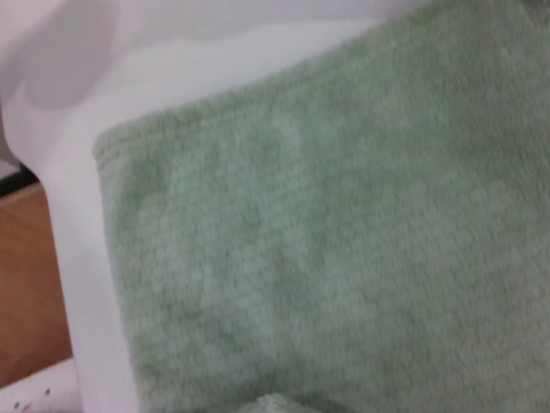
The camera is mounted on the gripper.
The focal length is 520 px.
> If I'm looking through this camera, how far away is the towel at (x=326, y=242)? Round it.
27 cm
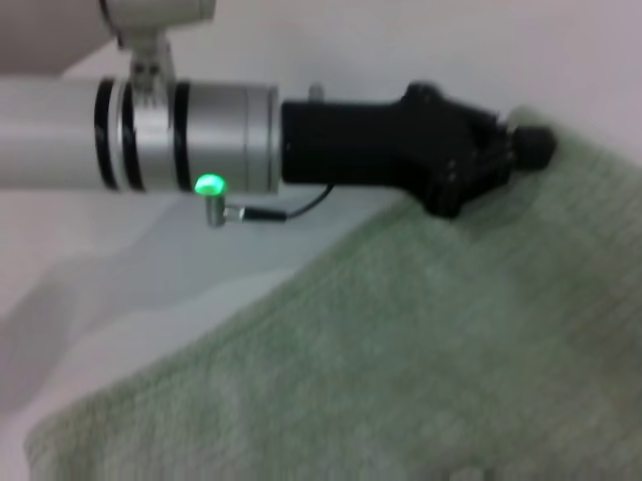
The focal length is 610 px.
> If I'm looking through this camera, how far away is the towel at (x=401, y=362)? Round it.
30 cm
